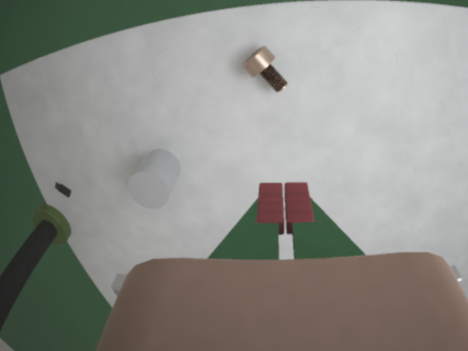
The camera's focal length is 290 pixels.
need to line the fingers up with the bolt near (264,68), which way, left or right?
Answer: Looks like left.
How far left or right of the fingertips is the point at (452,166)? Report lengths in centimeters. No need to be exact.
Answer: 30 centimeters right, roughly.
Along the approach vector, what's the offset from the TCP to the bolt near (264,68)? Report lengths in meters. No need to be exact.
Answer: It's 0.22 meters.
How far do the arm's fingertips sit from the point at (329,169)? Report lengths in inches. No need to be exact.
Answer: My estimate: 12 inches.
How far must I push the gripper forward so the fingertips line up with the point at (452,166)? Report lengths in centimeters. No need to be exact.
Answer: 27 centimeters ahead.
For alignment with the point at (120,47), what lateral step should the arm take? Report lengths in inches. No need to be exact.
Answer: That's 8 inches left.
